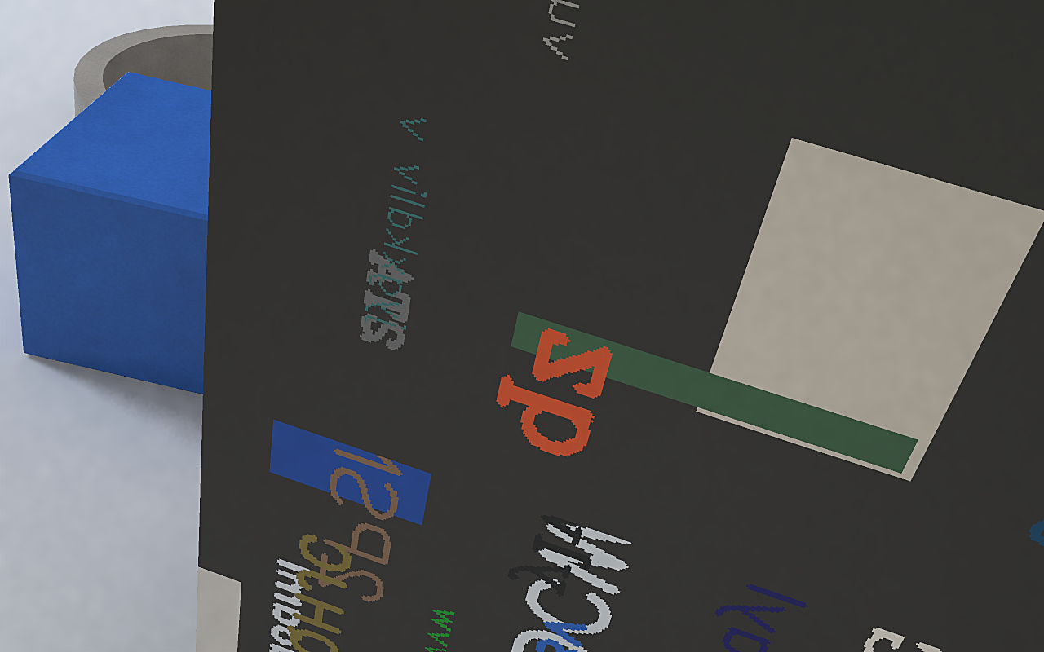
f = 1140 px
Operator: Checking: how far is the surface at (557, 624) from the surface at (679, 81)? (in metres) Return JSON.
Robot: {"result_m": 0.069}
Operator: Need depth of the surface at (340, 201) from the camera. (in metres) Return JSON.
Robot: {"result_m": 0.113}
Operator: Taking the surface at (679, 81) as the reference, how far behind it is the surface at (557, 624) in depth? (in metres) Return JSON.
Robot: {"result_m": 0.039}
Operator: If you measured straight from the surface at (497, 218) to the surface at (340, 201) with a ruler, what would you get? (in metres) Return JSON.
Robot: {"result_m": 0.016}
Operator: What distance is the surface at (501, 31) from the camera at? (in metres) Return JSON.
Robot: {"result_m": 0.099}
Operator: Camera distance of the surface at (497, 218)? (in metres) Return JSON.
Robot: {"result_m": 0.109}
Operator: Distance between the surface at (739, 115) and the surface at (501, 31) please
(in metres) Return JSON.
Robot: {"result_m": 0.022}
